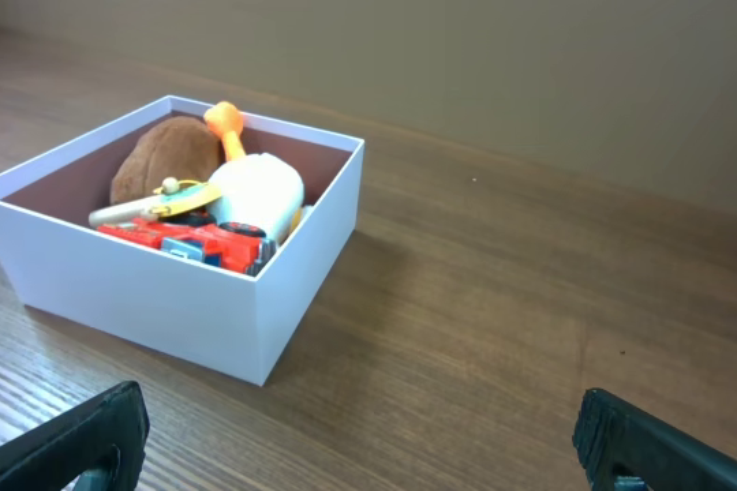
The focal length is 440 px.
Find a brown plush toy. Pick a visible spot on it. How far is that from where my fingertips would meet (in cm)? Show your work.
Where the fingertips would meet: at (369, 406), depth ~ 9.5 cm
Brown plush toy: at (175, 152), depth ~ 32.8 cm
Ahead = object depth - fingertip depth = 32.8 - 9.5 = 23.3 cm
Right of the fingertips ~ -14.4 cm
Down from the fingertips ~ -10.3 cm
Straight-line distance = sqrt(ahead**2 + right**2 + down**2) = sqrt(23.3**2 + (-14.4)**2 + (-10.3)**2) = 29.3 cm
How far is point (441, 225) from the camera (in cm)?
44.3
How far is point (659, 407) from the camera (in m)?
0.299
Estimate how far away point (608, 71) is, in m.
0.505
